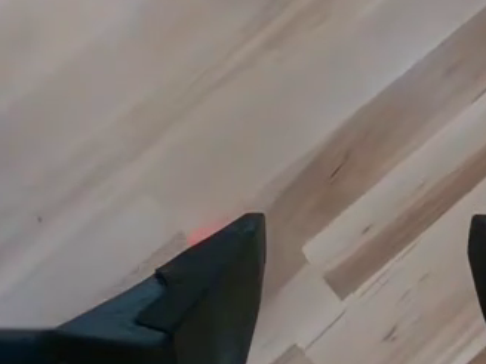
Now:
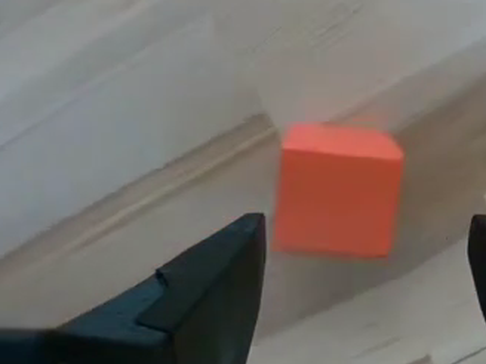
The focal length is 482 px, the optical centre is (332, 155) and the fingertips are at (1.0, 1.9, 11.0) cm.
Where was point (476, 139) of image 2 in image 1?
[288, 223]
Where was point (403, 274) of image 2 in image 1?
[272, 297]
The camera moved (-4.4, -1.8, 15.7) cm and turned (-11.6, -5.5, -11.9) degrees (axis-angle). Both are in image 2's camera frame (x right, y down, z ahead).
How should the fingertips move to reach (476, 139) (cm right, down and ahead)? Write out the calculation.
Match in image 1: (288, 223)
Lens distortion: small
With the camera's turn undone = (288, 223) rotated by (11.6, 5.5, 11.9) degrees = (332, 120)
Parallax in x = 332 - 476 = -144 px
Pixels from centre = 332 - 332 = 0 px
Depth = (focal length × move right - pixels from centre × move ahead) / parallax = (482 × (-4.4) - 0 × 15.7) / (-144) = (-2120.8 - 0) / (-144) = -2120.8 / (-144) = 14.7 cm
Right of the camera = (x - centre x) × depth / focal length = (476 - 332) × 14.7 / 482 = 4.4 cm
Down from the camera = (y - centre y) × depth / focal length = (139 - 155) × 14.7 / 482 = -0.5 cm
Offset = (right, down, depth) - fingertips = (4.4, -0.5, 14.7) - (1.0, 1.9, 11.0) = (3.4, -2.4, 3.7) cm
Between the fingers? no
